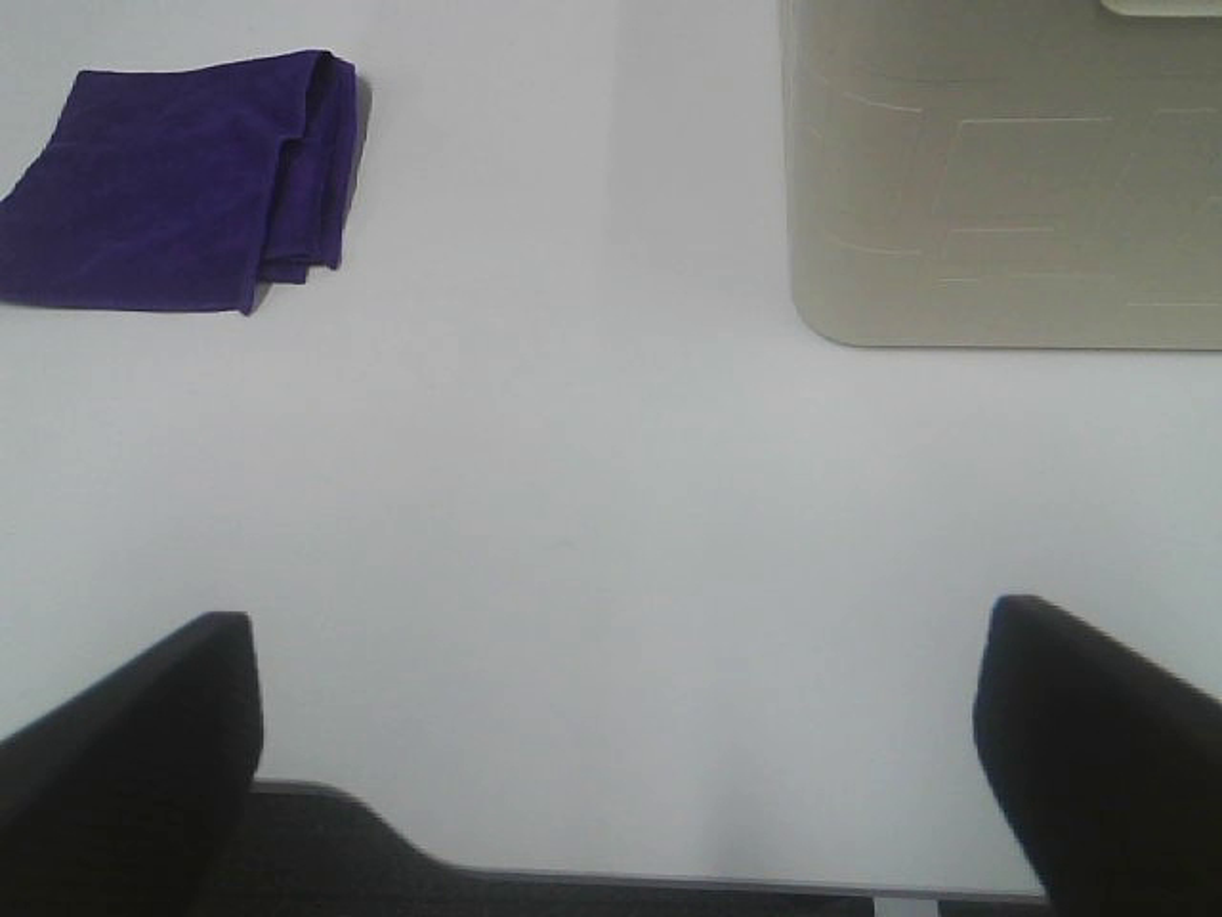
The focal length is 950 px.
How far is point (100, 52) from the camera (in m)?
0.586
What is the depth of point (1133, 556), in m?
0.376
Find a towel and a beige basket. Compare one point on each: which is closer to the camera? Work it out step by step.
Towel: pixel (182, 182), depth ~ 50.4 cm
Beige basket: pixel (1003, 172), depth ~ 33.0 cm
Comparison: 33.0 < 50.4
Closer: beige basket
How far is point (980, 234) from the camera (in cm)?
35.8
